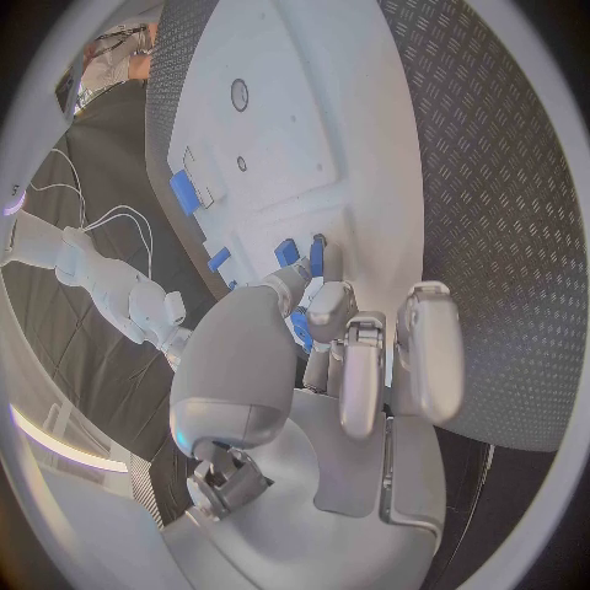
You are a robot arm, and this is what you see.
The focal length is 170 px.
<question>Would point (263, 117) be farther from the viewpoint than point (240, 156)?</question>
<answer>no</answer>
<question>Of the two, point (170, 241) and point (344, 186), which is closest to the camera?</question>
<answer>point (344, 186)</answer>
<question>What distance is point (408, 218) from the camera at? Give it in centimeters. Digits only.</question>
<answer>8.7</answer>
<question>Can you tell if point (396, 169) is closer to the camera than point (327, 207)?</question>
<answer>yes</answer>
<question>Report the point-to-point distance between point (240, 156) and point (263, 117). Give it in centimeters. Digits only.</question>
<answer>4.6</answer>
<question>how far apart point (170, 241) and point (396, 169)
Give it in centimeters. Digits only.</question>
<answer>112.4</answer>
